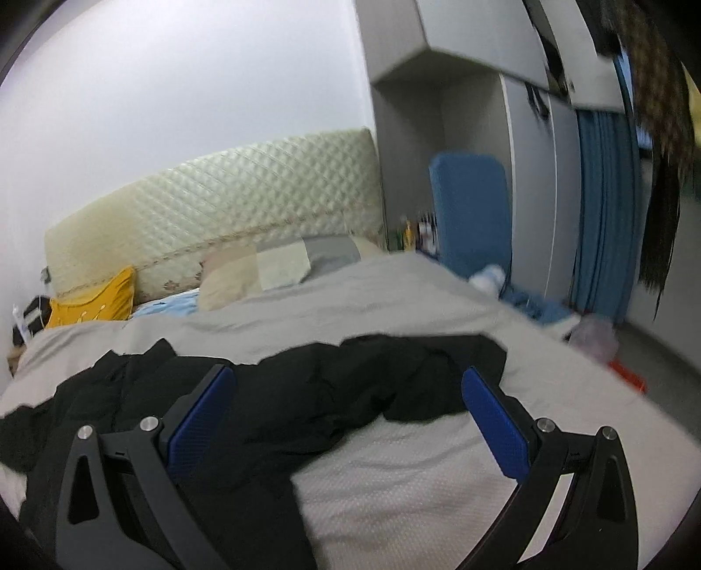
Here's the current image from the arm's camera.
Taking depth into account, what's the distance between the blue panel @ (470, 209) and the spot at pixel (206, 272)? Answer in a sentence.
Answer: I get 97.7 centimetres.
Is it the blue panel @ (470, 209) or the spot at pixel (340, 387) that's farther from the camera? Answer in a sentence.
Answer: The blue panel @ (470, 209) is more distant.
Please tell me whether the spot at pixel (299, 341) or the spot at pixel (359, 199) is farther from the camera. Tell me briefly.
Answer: Farther: the spot at pixel (359, 199)
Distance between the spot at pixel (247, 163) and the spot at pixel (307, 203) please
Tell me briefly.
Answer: Approximately 30.3 centimetres.
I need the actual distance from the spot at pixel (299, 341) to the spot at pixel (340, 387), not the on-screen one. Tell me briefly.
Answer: Just about 22.1 centimetres.
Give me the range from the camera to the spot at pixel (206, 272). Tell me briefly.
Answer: Roughly 92.7 centimetres.
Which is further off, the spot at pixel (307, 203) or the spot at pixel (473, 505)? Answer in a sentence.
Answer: It would be the spot at pixel (307, 203).
